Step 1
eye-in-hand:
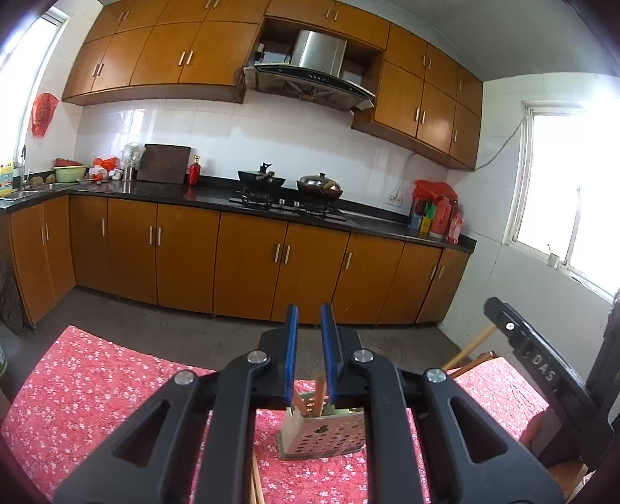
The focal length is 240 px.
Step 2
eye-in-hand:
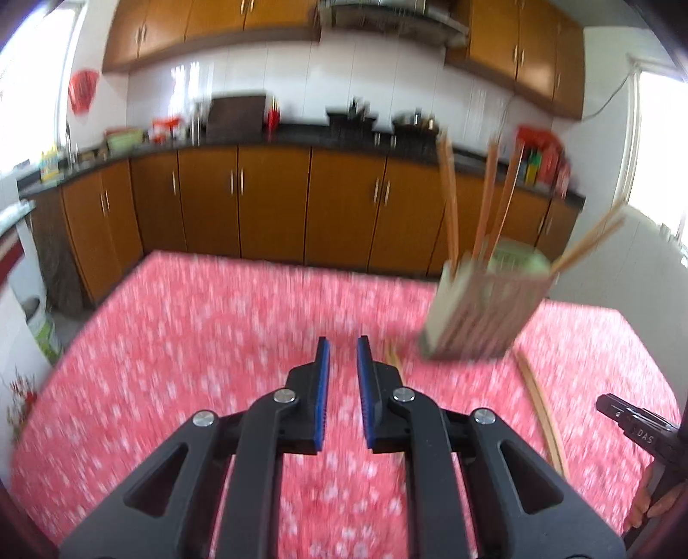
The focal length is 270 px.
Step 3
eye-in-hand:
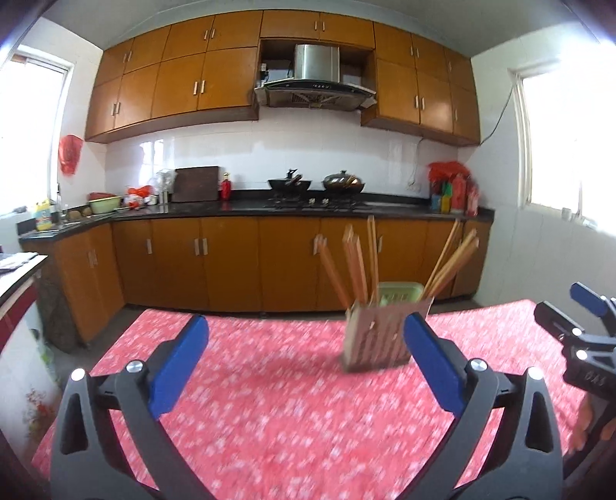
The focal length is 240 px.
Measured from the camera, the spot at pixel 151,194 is 1.7 m away.
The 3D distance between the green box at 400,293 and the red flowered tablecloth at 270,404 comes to 0.3 m.
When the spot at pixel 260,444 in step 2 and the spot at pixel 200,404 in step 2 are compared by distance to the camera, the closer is the spot at pixel 260,444 in step 2.
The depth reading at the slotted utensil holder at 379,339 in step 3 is 0.3 m.
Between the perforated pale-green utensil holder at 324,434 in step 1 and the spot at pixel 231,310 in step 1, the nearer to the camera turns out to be the perforated pale-green utensil holder at 324,434 in step 1.
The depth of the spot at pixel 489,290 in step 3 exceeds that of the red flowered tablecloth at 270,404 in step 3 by 1.3 m.
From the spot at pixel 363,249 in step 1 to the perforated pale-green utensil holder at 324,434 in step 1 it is 1.3 m.
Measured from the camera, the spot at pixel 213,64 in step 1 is 1.0 m away.
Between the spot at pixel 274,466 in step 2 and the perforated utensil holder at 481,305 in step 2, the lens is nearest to the spot at pixel 274,466 in step 2.
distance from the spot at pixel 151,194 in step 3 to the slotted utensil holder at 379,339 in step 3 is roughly 2.1 m
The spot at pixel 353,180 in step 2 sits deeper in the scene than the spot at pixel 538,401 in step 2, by 1.0 m.
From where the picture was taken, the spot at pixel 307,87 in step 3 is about 1.3 m away.
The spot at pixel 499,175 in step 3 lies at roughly 1.4 m from the camera.
